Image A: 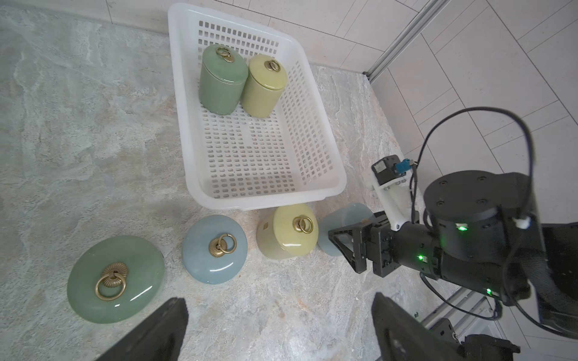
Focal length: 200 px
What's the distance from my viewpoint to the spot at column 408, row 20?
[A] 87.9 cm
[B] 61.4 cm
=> B
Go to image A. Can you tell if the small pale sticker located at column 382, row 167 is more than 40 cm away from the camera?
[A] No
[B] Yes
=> A
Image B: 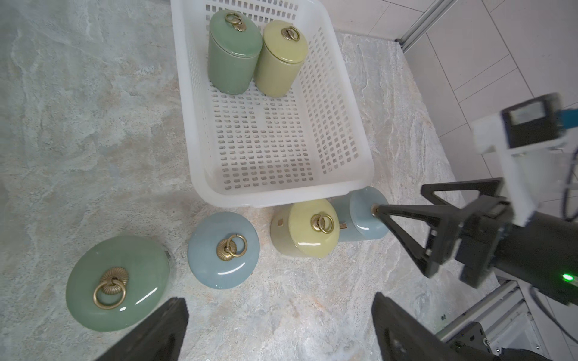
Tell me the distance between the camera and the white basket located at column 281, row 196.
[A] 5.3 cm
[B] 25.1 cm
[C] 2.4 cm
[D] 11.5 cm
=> B
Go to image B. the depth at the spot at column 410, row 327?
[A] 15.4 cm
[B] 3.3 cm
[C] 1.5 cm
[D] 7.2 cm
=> D
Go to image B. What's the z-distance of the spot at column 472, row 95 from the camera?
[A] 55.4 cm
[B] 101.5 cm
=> A
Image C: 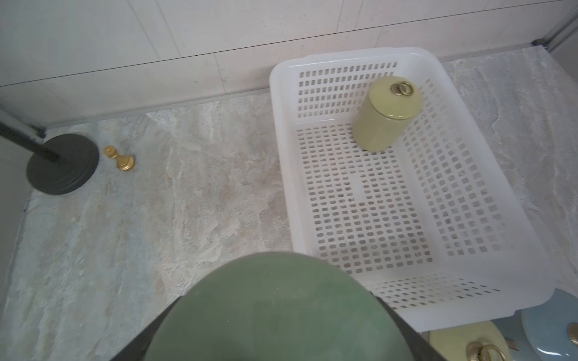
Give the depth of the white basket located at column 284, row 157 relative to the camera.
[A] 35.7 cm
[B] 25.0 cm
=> B
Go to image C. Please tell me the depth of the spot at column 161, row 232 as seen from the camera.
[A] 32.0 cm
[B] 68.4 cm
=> A
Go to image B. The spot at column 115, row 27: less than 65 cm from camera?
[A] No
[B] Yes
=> B
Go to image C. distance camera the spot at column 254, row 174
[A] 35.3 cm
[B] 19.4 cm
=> A
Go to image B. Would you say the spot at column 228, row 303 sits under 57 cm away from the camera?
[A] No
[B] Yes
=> B
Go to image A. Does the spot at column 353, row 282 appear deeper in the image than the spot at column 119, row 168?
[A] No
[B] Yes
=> B
